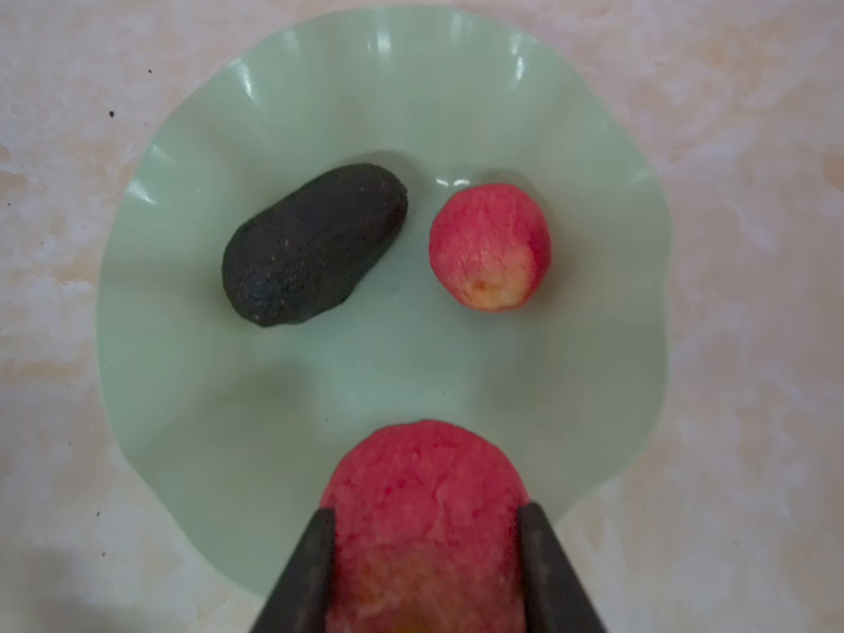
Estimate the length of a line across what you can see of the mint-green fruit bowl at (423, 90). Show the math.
Actual size: about 22.8 cm
Opposite edges: (98, 355), (666, 208)
Size in pixels = sqrt((666 - 98)^2 + (355 - 208)^2) = 587 px
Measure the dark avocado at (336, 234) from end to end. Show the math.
Actual size: about 9.1 cm
Opposite edges: (230, 301), (406, 192)
Size in pixels = sqrt((406 - 230)^2 + (301 - 192)^2) = 207 px
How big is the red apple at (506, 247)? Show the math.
Actual size: about 5.1 cm
Opposite edges: (429, 247), (550, 247)
Size in pixels = 550 - 429 = 121 px
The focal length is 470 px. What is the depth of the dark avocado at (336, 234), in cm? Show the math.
Distance = focal length * actual size / size in pixels = 470 * 9.1 / 207 = 20.7 cm
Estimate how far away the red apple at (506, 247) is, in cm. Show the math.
Distance = focal length * actual size / size in pixels = 470 * 5.1 / 121 = 19.8 cm
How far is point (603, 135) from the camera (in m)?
0.18
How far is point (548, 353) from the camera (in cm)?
20.9
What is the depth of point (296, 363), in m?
0.23
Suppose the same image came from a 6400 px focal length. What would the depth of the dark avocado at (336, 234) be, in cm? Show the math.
Distance = focal length * actual size / size in pixels = 6400 * 9.1 / 207 = 281.4 cm
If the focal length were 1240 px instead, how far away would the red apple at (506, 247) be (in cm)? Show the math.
Distance = focal length * actual size / size in pixels = 1240 * 5.1 / 121 = 52.3 cm
